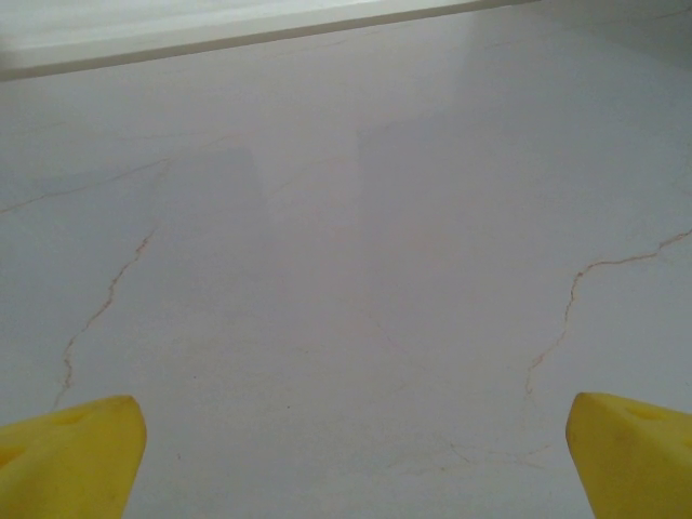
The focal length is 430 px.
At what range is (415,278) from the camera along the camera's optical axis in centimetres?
19.1

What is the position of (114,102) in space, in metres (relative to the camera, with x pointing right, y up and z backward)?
(-0.176, 0.118, -0.318)

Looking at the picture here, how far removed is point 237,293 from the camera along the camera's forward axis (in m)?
0.192

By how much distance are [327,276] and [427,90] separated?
0.173 meters

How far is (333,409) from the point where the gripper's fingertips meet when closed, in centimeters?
6.5

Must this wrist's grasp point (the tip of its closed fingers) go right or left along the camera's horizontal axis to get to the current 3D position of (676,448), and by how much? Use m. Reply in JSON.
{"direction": "right", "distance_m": 0.050}

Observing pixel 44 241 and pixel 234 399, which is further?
pixel 44 241

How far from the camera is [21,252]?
220 mm

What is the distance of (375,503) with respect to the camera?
0.134m

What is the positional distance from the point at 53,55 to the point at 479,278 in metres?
0.419

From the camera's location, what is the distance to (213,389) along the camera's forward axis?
0.163m

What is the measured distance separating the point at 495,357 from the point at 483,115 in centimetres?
17.1

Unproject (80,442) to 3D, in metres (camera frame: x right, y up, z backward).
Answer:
(-0.047, -0.033, -0.075)

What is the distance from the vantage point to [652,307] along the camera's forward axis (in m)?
0.172

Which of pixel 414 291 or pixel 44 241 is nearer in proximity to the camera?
pixel 414 291

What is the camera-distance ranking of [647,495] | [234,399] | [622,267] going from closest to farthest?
[647,495], [234,399], [622,267]

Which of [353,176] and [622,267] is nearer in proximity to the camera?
[622,267]

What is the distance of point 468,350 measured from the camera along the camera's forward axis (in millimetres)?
166

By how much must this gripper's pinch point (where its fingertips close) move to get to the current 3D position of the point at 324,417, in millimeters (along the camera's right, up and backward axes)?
(-9, -23, -60)

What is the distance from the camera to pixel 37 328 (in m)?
0.188

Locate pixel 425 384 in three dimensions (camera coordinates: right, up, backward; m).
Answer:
(0.029, -0.047, -0.158)

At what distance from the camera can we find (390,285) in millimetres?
189

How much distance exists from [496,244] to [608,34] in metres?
0.253

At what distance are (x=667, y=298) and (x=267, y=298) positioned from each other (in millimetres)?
169

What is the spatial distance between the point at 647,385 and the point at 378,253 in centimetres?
11.6

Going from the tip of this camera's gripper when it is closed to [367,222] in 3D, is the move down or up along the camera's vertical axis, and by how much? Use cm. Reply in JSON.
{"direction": "up", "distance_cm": 5.3}

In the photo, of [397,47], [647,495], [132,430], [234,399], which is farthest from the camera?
[397,47]
